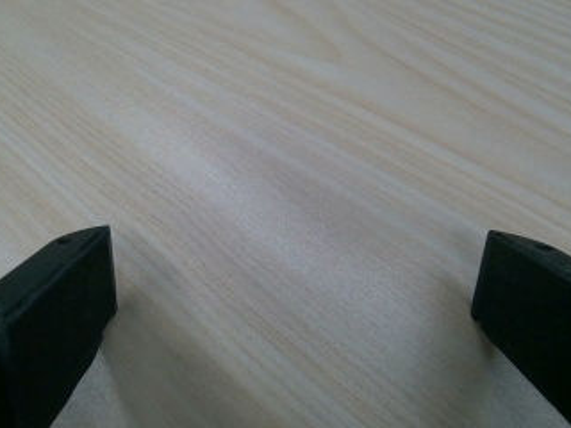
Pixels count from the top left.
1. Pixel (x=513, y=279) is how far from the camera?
7.7 centimeters
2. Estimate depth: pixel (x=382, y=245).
11.0 centimeters
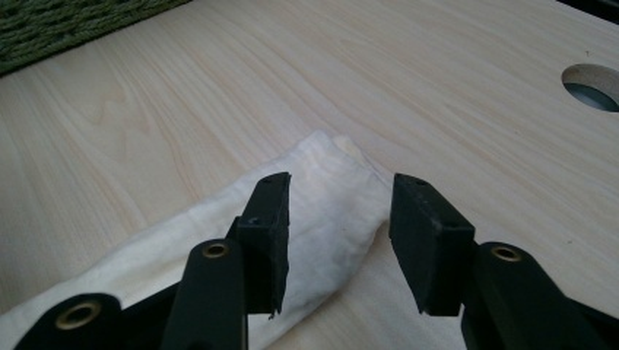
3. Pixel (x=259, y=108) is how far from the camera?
21.7 centimeters
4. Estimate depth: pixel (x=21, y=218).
17.7 centimeters
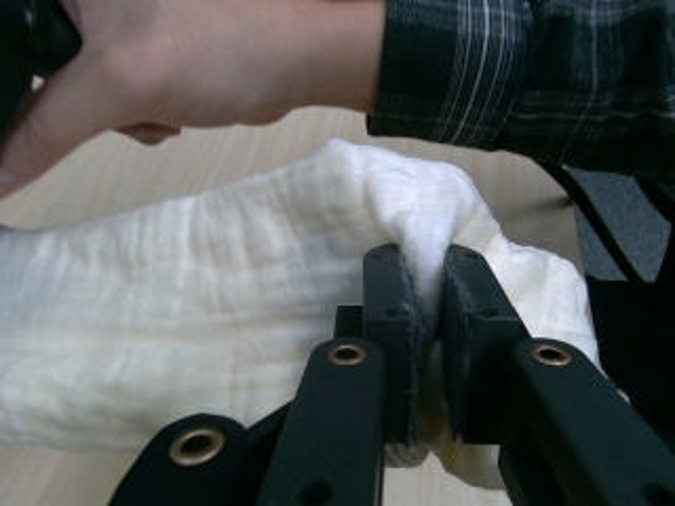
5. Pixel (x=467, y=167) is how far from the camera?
38.0 centimeters
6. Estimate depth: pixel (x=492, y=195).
35.9 centimeters
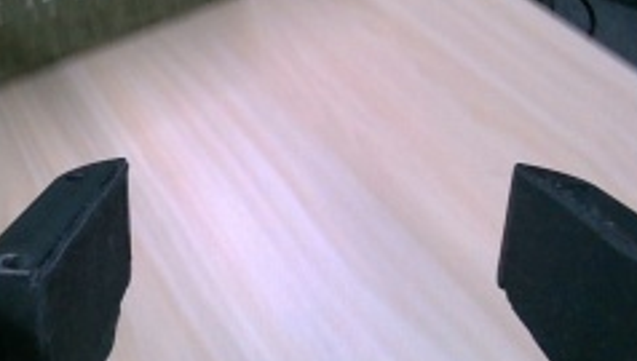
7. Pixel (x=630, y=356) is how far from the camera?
7.5 centimeters
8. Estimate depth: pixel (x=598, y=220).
8.2 centimeters
